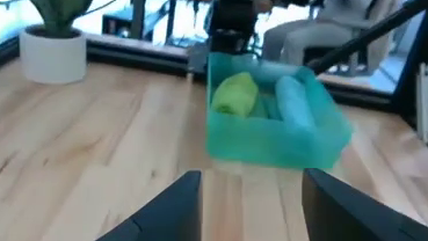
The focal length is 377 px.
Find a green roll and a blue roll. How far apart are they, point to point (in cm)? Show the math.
Green roll: pixel (235, 94), depth: about 53.5 cm
Blue roll: pixel (296, 102), depth: about 56.2 cm
Gap in the image plane: about 9.4 cm
Depth gap = 56.2 - 53.5 = 2.7 cm
Total distance = sqrt(gap in the image plane^2 + depth gap^2) = sqrt(9.4^2 + 2.7^2) = 9.8 cm
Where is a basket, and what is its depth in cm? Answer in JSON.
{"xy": [272, 144], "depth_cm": 46.4}
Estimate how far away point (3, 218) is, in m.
0.323
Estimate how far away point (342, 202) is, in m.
0.081
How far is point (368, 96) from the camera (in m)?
0.726
